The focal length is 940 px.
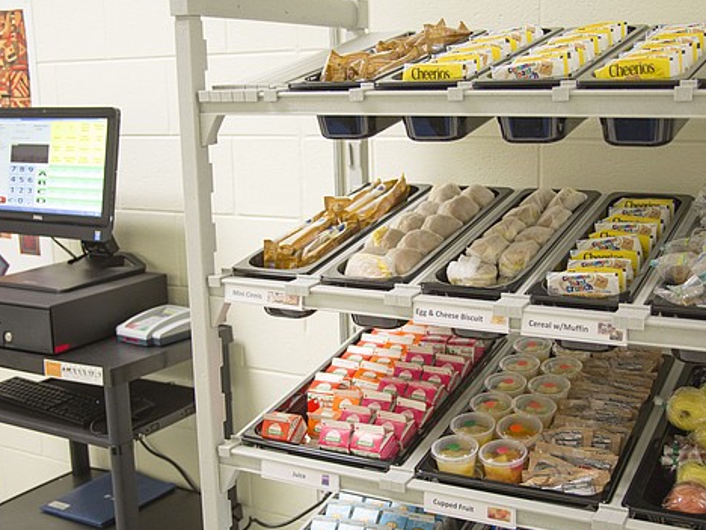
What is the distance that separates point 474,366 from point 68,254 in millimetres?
1728

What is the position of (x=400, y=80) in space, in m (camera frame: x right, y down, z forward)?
(0.08, -0.32, 1.65)

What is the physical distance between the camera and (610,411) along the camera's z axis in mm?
1797

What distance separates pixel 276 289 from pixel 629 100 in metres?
0.71

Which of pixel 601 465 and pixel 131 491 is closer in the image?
pixel 601 465

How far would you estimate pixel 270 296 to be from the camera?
1.75m

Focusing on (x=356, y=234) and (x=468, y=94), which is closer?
(x=468, y=94)

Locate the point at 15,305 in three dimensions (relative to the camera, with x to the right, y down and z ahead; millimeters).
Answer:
(-887, 108, 2509)

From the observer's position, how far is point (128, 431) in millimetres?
2432

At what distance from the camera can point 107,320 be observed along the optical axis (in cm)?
268

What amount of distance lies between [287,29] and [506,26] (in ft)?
2.16

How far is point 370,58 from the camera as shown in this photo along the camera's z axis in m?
1.82

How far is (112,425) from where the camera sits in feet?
7.86

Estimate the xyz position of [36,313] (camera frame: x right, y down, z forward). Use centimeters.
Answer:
(-83, 13, 249)

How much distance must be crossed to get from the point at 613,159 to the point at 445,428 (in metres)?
0.81

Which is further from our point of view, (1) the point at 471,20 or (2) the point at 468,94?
(1) the point at 471,20

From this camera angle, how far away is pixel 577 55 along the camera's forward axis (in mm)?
1625

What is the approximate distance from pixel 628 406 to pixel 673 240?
342 millimetres

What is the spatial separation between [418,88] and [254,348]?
152 centimetres

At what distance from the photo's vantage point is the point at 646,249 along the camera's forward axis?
1697mm

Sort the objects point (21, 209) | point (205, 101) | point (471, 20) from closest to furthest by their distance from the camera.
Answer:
1. point (205, 101)
2. point (471, 20)
3. point (21, 209)

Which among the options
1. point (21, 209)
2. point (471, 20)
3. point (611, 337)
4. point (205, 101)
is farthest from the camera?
point (21, 209)

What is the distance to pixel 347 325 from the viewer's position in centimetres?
258
